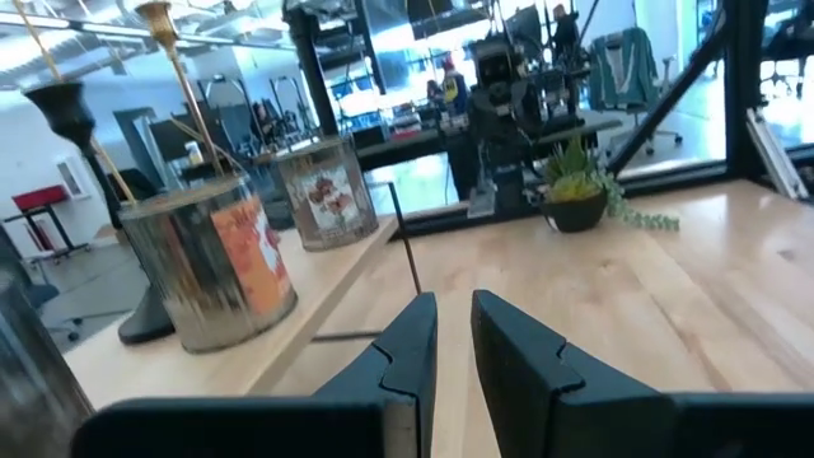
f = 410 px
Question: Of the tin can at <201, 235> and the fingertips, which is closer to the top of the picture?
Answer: The tin can at <201, 235>.

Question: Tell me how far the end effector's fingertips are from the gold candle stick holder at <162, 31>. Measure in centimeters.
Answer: 40.0 centimeters.

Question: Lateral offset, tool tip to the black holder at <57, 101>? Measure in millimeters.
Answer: 221 millimeters to the left.

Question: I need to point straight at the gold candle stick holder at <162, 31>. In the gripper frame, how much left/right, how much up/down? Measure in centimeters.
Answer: 23.4 centimeters to the left and 10.1 centimeters up.

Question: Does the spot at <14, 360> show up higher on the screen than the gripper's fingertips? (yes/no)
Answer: No.

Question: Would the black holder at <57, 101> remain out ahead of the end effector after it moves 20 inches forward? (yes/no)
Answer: No.

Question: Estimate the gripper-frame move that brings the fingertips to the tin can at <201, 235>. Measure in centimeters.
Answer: 12.1 centimeters to the left, 2.0 centimeters down and 10.6 centimeters forward.

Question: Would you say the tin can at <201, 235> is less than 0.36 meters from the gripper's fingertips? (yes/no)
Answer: Yes.

